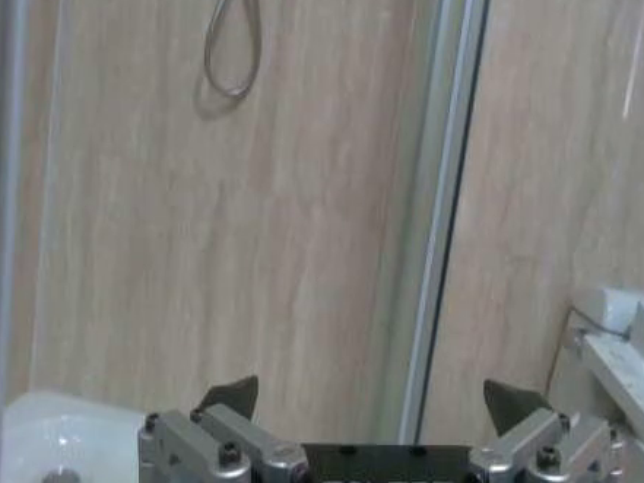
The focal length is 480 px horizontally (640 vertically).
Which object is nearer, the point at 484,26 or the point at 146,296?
the point at 484,26

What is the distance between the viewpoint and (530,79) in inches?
40.76

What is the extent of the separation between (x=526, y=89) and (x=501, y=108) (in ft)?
0.209

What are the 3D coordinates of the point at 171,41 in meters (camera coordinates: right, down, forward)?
(-0.320, -0.321, 1.030)

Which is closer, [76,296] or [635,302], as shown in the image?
[635,302]

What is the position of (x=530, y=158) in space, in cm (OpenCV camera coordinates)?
(47.1, -14.2, 105.0)

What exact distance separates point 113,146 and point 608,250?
112.2cm

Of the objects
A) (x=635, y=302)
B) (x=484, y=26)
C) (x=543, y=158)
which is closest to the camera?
(x=484, y=26)

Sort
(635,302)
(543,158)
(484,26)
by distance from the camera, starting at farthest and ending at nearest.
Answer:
(543,158) → (635,302) → (484,26)

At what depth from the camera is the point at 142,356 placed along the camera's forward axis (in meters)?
1.082

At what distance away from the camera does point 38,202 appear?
1.048 metres

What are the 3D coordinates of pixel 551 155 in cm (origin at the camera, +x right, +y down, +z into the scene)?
(51.8, -14.7, 104.8)

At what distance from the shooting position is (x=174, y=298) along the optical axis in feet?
3.519

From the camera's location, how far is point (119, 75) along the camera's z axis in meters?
1.037

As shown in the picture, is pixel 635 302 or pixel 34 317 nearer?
pixel 635 302

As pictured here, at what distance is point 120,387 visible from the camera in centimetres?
108.8

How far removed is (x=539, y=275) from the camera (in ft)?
3.512

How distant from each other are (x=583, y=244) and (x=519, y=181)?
0.617 ft

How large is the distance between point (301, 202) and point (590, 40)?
0.699 m

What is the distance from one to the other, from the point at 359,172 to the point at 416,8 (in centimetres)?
29.5

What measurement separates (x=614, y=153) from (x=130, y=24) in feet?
3.568

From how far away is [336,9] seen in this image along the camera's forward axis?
3.357 ft

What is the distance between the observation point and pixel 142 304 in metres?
1.074
